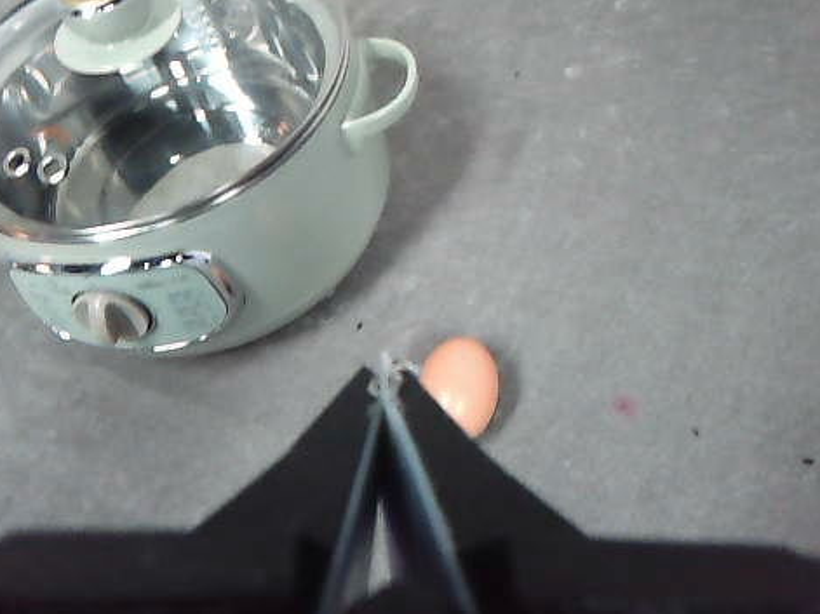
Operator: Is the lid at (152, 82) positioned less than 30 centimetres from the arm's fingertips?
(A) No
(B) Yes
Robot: A
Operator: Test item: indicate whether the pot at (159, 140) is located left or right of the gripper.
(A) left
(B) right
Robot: A
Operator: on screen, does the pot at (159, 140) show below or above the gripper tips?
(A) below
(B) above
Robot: B
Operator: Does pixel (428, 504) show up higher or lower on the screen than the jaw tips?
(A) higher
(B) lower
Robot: B
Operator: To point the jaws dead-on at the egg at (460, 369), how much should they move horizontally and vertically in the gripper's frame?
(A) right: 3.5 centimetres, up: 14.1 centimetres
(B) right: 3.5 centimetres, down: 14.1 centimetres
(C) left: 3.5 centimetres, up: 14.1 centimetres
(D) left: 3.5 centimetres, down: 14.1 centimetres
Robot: B
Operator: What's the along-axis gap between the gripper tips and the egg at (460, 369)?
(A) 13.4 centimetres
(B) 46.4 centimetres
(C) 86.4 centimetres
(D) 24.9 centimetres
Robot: D
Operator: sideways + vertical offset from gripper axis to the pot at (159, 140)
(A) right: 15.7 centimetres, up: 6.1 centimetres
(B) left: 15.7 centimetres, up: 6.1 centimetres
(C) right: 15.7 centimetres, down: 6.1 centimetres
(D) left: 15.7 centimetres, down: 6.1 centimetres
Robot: D
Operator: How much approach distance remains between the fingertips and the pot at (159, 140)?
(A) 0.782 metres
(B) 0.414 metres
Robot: B
